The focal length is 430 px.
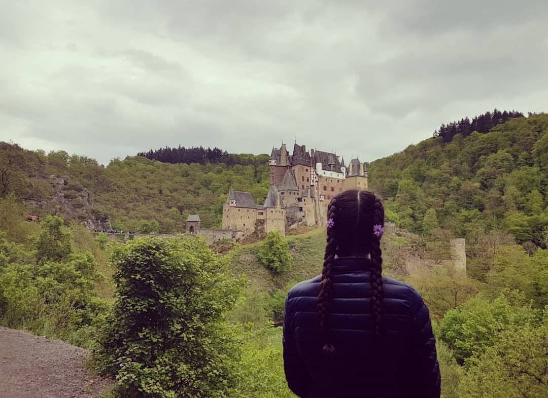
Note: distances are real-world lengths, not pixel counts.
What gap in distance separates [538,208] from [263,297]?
111 ft

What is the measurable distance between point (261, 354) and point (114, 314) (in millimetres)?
7845

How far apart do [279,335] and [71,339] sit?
23.9 m

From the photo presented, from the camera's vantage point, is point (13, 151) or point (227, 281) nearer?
point (227, 281)

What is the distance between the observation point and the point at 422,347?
2.16 meters

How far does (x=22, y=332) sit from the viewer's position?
1530 centimetres

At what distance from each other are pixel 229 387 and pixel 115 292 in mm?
3844

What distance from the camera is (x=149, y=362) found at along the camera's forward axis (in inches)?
409

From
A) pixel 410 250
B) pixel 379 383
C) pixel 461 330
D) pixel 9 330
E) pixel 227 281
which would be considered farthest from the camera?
pixel 410 250

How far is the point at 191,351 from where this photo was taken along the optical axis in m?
10.9

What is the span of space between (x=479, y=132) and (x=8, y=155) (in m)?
74.0

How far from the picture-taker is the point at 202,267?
12461 mm

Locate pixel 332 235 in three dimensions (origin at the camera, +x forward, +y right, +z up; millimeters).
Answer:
(2396, 321, -202)

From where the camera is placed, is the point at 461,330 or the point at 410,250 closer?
the point at 461,330

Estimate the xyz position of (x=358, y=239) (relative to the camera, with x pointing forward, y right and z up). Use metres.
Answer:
(2.34, 0.46, -0.22)

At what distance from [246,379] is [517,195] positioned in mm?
53122

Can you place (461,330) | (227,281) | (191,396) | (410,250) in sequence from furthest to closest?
(410,250)
(461,330)
(227,281)
(191,396)

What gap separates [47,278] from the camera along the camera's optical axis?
1975 cm

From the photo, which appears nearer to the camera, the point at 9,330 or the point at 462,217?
the point at 9,330

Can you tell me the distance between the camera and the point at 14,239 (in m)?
31.0

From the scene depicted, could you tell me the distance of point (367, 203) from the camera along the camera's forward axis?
2342mm

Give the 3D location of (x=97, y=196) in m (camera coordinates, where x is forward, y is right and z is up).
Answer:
(74.25, -30.23, 0.35)

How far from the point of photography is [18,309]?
17141 millimetres
